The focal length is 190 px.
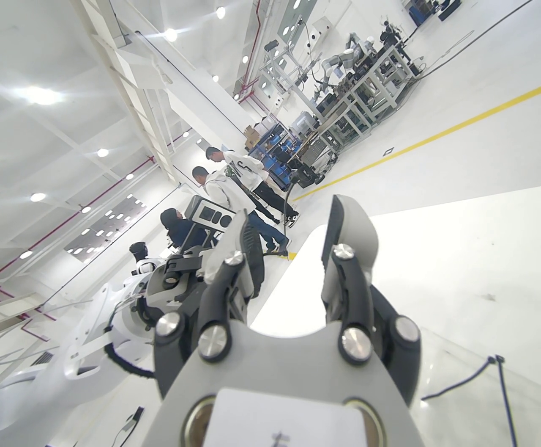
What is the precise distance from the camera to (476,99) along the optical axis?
1.78 metres

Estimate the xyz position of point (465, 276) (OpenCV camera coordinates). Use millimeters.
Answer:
(247, 93, 261)

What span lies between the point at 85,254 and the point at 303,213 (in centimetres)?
635.7

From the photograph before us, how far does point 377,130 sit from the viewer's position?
3.36 m

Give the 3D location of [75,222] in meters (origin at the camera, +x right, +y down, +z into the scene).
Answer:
(-5.923, 0.379, 5.261)

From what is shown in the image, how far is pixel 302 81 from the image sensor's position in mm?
4060

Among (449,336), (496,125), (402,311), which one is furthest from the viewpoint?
(496,125)

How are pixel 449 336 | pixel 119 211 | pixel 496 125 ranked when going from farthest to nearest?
pixel 119 211 → pixel 496 125 → pixel 449 336

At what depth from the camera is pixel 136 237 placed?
18.812ft

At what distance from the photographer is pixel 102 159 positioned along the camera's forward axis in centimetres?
504.2

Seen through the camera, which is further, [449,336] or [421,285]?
[421,285]

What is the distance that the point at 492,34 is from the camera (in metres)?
2.40

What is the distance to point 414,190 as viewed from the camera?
1574 mm

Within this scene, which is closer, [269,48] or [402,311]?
[402,311]

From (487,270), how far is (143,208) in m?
7.59

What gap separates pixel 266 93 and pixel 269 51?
3145 mm

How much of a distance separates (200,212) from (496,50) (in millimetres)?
3535

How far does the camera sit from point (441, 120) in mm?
2005

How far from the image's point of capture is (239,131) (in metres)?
4.51

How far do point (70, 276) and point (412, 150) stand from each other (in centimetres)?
818.4

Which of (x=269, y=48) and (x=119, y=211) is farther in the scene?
(x=119, y=211)

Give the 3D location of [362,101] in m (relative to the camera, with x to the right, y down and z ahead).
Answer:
(1.503, -2.123, 3.711)

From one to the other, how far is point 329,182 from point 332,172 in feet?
1.43
